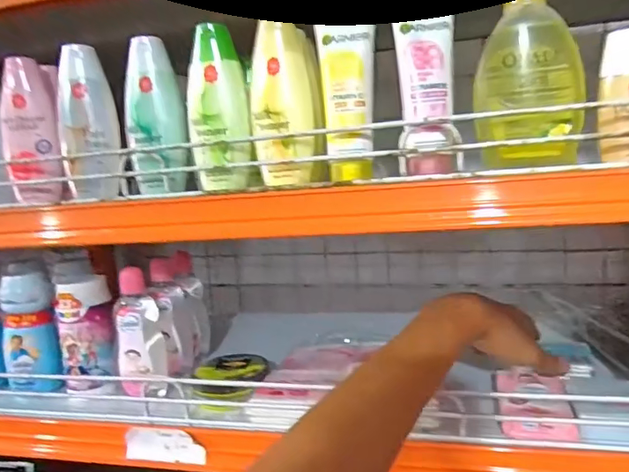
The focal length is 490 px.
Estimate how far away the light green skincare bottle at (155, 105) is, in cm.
41.4
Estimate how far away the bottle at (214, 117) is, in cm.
39.6
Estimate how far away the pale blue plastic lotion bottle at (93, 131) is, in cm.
41.7
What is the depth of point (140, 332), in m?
0.47
